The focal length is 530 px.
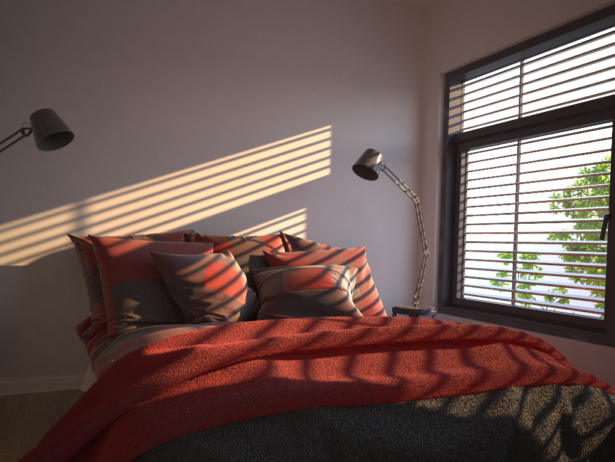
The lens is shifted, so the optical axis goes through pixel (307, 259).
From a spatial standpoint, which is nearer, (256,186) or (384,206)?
(256,186)

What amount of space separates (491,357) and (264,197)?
2.22 m

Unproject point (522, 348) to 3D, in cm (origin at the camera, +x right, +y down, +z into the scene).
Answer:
(92, 38, 227)

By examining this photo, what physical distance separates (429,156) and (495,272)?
112cm

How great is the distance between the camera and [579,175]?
334 cm

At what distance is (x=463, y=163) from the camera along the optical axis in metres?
4.25

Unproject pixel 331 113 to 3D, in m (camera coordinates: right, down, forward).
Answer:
(0.18, -1.12, 4.08)

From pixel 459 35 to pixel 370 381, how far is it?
331cm

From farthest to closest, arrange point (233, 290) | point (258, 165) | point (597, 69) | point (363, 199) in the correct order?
point (363, 199)
point (258, 165)
point (597, 69)
point (233, 290)

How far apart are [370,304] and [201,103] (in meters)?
1.78

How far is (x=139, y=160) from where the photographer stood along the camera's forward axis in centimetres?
348

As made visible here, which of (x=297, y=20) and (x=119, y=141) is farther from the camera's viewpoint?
(x=297, y=20)

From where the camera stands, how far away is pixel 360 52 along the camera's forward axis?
418cm

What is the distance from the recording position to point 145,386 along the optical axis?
5.20 ft

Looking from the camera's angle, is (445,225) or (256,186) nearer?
(256,186)

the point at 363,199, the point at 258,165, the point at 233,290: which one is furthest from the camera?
the point at 363,199

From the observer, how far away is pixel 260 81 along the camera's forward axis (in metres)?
3.83

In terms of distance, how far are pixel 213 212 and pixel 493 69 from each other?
2344 mm

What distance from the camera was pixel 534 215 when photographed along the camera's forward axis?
3649 mm

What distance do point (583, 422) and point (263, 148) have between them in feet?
8.89

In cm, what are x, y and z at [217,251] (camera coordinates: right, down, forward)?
(-58, -5, 339)

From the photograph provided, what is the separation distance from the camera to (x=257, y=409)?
5.01ft

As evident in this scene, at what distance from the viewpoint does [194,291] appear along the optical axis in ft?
9.19
